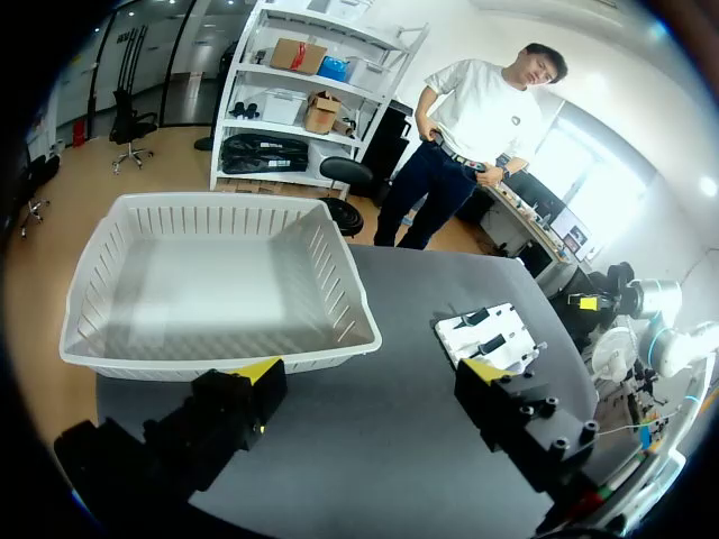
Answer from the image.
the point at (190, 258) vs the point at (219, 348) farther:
point at (190, 258)
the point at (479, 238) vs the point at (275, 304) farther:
point at (479, 238)
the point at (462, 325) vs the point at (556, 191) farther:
point at (556, 191)
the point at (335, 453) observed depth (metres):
0.19
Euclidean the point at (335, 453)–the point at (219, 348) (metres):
0.17
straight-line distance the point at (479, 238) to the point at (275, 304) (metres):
3.11
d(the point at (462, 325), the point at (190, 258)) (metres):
0.45
